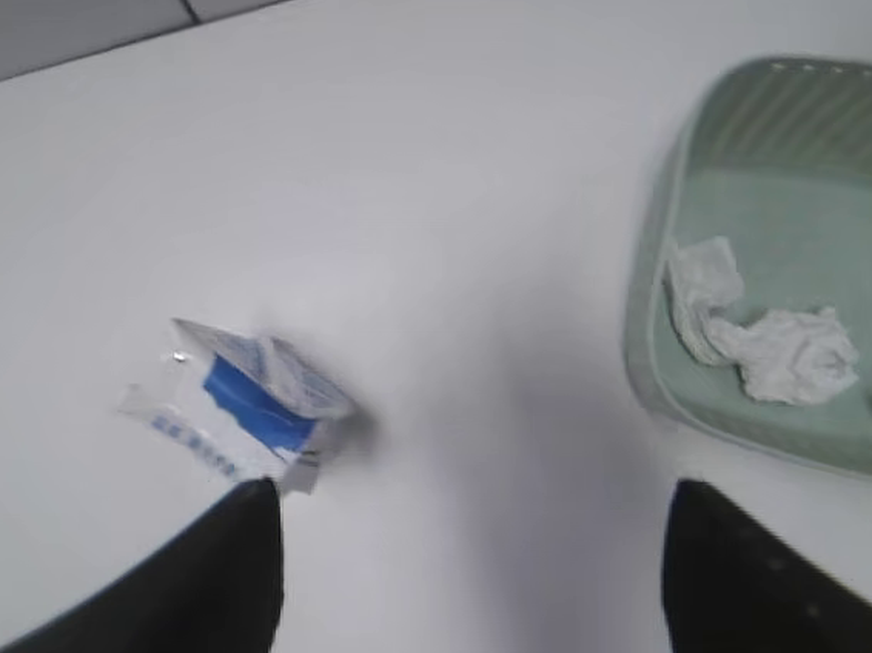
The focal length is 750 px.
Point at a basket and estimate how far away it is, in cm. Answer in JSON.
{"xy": [811, 159], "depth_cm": 35.3}
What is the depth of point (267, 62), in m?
0.36
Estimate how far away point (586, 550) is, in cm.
35.1
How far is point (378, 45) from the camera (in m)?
0.36
